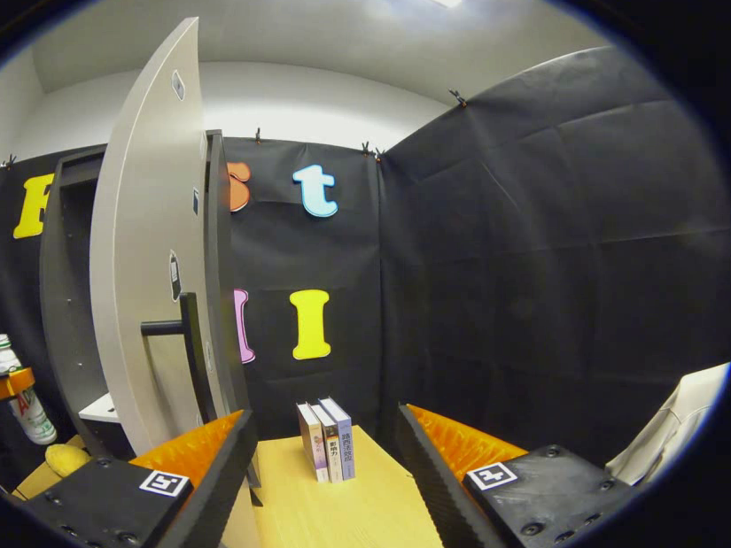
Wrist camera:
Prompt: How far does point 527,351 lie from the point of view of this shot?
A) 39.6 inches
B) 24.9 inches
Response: B

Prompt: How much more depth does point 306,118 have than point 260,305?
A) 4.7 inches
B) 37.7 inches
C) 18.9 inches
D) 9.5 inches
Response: D

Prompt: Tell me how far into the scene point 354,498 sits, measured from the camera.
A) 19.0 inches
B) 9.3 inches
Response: A

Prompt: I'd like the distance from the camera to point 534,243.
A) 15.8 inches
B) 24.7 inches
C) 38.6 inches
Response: B

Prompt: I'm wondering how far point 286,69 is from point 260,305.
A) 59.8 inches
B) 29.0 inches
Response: A

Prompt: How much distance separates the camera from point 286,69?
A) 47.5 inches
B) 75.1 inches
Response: A

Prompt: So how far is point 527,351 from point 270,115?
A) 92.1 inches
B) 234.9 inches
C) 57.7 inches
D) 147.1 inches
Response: C

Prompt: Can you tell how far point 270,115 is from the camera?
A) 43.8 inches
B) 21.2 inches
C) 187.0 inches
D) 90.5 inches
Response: A

